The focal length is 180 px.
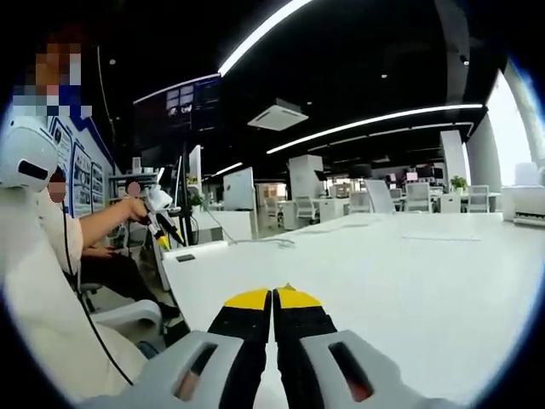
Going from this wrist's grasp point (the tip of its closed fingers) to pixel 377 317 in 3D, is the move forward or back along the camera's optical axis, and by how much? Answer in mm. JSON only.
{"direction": "forward", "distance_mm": 30}

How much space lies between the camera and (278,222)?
4944mm

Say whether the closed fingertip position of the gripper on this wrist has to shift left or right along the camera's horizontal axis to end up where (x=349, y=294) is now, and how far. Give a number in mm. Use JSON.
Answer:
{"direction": "right", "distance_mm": 104}

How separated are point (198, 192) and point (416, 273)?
3.446 meters

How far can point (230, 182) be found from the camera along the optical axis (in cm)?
297.2

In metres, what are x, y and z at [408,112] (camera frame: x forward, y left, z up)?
(2.634, -2.939, 2.029)

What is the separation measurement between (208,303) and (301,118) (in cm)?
370.0

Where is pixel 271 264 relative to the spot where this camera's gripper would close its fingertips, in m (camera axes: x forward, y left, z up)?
(0.263, 0.013, -0.075)

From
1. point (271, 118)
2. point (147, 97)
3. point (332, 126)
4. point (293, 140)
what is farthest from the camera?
point (293, 140)

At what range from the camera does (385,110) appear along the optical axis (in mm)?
2985

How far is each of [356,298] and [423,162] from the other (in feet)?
19.263

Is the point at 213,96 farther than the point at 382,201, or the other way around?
the point at 382,201

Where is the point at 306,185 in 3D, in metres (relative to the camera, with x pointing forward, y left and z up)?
(4.878, -0.962, 0.595)

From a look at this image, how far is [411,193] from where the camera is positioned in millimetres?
2348

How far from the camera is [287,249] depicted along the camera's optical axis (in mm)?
505

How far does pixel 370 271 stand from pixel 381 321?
6.03 inches

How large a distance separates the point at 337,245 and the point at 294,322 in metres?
0.458

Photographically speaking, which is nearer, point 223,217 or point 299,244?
point 299,244

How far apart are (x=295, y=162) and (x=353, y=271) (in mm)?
4821

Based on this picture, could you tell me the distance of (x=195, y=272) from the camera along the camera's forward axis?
35.4 centimetres

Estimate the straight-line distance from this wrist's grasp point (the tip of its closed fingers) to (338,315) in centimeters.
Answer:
12.0

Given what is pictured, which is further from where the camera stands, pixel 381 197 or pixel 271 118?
pixel 271 118

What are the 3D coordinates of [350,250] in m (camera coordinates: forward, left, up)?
(0.424, -0.202, -0.114)

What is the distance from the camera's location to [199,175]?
3.246 metres

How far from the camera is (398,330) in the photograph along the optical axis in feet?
0.402

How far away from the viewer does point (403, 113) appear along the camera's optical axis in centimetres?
272.0

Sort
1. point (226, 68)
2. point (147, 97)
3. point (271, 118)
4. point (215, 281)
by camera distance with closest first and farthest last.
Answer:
point (215, 281) → point (147, 97) → point (226, 68) → point (271, 118)
